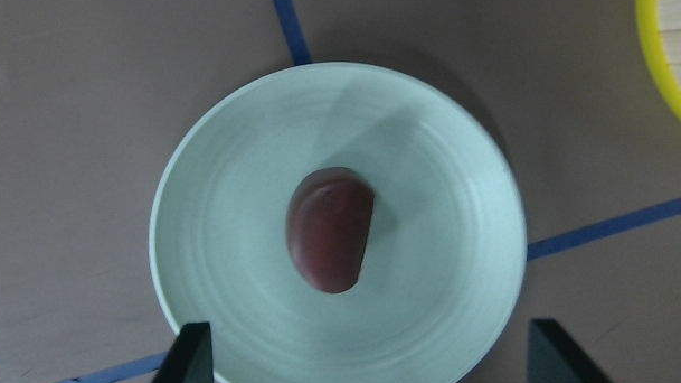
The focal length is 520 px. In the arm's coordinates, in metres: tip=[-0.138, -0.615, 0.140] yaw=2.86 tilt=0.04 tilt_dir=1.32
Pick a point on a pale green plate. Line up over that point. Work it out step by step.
Pale green plate: at (379, 346)
Going straight down, the gripper lands at: (350, 230)
Error right in the picture: about 0.019 m
Error up in the picture: about -0.082 m
Picture right, in the arm's axes = (cos(yaw), sin(yaw)) = (cos(2.86), sin(2.86)) = (-0.961, 0.278)
Picture up, in the arm's axes = (-sin(yaw), cos(yaw)) = (-0.278, -0.961)
Move = error right * picture right + error up * picture up = 0.019 * (-0.961, 0.278) + (-0.082) * (-0.278, -0.961) = (0.005, 0.084) m
New position = tip + move = (-0.138, -0.615) + (0.005, 0.084) = (-0.133, -0.531) m
Length of the move = sqrt(0.005^2 + 0.084^2) = 0.084 m
Lined up before the move (within 0.02 m)? 0.084 >= 0.02, so no
